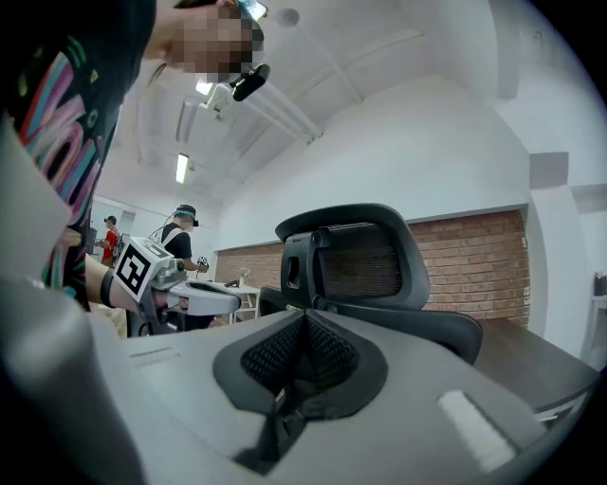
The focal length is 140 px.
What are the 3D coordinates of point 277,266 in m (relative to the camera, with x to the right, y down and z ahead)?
(-0.371, 0.338, 1.859)

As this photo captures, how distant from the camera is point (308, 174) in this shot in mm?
1623

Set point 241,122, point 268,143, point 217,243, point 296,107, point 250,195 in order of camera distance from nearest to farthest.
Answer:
1. point 296,107
2. point 241,122
3. point 268,143
4. point 250,195
5. point 217,243

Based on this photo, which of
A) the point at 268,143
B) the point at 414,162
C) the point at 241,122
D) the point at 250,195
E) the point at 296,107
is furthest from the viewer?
the point at 250,195

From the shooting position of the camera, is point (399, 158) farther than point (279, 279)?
No

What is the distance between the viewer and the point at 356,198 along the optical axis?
1160 millimetres

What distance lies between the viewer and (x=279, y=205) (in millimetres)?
1928

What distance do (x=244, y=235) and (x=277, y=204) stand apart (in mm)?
1025

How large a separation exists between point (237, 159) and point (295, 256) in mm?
3019

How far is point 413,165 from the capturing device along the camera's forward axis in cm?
84.6

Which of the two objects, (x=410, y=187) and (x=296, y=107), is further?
(x=296, y=107)

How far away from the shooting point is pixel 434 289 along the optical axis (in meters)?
0.724

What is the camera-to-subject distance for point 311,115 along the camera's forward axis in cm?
156.0

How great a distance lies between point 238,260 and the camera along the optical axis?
9.020 feet

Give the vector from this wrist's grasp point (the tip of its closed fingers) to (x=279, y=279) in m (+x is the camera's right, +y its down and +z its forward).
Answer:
(-0.330, 0.447, 1.689)

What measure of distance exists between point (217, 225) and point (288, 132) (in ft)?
11.740

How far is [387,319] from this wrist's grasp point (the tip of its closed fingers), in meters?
0.134

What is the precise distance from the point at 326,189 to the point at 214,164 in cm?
261.5

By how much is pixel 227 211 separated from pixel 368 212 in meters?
4.069

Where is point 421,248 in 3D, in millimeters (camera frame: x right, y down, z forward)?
(797, 51, 829)

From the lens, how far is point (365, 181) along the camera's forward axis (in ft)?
3.664

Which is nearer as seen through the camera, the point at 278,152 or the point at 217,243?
the point at 278,152

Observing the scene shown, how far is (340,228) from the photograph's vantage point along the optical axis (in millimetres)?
223

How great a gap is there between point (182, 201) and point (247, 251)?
2.841m

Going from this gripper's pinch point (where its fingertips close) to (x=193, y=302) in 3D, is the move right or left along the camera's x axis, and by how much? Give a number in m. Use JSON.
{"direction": "left", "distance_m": 0.130}

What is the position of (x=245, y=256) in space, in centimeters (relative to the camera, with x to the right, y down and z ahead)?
(-113.1, 28.3, 256.6)

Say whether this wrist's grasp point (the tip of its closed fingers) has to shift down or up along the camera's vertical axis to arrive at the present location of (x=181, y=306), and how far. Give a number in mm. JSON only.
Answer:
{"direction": "down", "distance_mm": 28}
